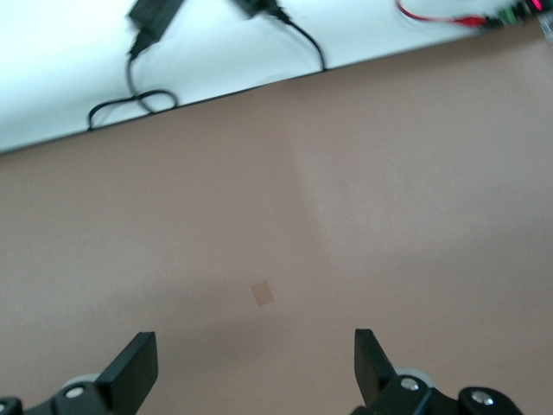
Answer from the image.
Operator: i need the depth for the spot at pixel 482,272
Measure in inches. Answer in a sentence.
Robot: Along the camera's viewing axis, the spot at pixel 482,272 is 17.5 inches out.
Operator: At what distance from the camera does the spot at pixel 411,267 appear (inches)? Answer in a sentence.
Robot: The range from the camera to the spot at pixel 411,267 is 17.5 inches.
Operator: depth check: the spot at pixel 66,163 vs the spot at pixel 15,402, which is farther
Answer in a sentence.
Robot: Between the spot at pixel 66,163 and the spot at pixel 15,402, the object deeper in the scene is the spot at pixel 66,163.
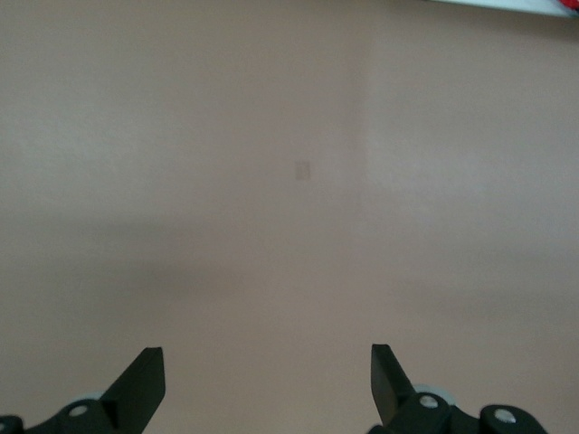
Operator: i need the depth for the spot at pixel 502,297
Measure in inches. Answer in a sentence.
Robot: Along the camera's viewing axis, the spot at pixel 502,297 is 22.8 inches out.
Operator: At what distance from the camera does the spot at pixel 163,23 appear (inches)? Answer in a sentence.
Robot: The range from the camera to the spot at pixel 163,23 is 20.1 inches.
